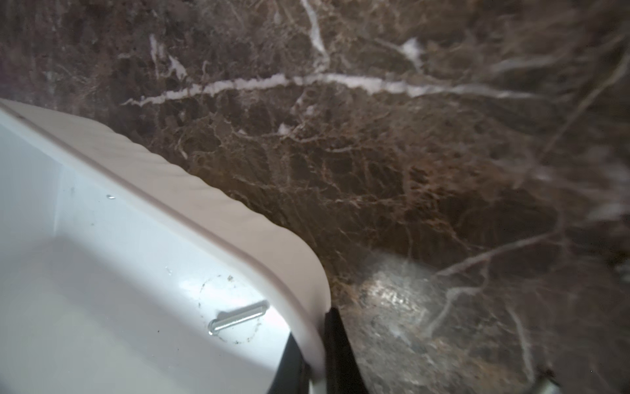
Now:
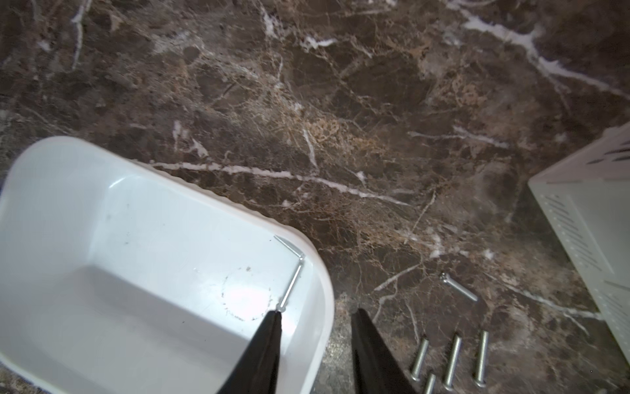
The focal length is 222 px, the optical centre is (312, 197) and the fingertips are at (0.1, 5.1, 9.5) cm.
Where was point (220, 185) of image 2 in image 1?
[205, 114]
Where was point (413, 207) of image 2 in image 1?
[550, 99]
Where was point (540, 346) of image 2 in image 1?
out of view
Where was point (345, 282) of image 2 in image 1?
[382, 255]
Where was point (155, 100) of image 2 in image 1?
[129, 15]
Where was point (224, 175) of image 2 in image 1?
[206, 100]
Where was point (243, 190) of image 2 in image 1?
[229, 118]
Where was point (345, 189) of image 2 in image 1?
[379, 86]
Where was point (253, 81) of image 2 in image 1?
out of view
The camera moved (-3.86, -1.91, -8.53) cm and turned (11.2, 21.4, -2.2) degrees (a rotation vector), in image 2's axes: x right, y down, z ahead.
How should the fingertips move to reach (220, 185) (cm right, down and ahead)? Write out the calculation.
In image 1: (205, 114)
Lens distortion: small
Corrected for the turn = (205, 114) rotated by (-11.2, -21.4, 2.2) degrees = (90, 137)
Disparity in x = 90 - 220 = -130 px
Pixels from centre = 90 - 312 = -222 px
Depth = (focal length × move right - pixels from centre × move ahead) / disparity = (222 × (-3.86) - (-222) × (-8.53)) / (-130) = (-856.92 - 1893.66) / (-130) = -2750.58 / (-130) = 21.2 cm
Right of the camera = (x - centre x) × depth / focal length = (220 - 312) × 21.2 / 222 = -8.8 cm
Down from the camera = (y - centre y) × depth / focal length = (185 - 197) × 21.2 / 222 = -1.1 cm
Offset = (right, down, depth) - fingertips = (-8.8, -1.1, 21.2) - (0.1, 5.1, 9.5) = (-8.9, -6.2, 11.7) cm
Would closing now pinch that exact spot? no
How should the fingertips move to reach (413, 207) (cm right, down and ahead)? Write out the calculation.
In image 1: (550, 99)
Lens distortion: small, but non-square pixels can throw off triangulation
Estimated depth ≈ 19.4 cm
Right of the camera = (x - centre x) × depth / focal length = (413 - 312) × 19.4 / 222 = 8.8 cm
Down from the camera = (y - centre y) × depth / focal length = (207 - 197) × 19.4 / 222 = 0.9 cm
Offset = (right, down, depth) - fingertips = (8.8, 0.9, 19.4) - (0.1, 5.1, 9.5) = (8.7, -4.2, 9.9) cm
Would closing now pinch that exact spot? no
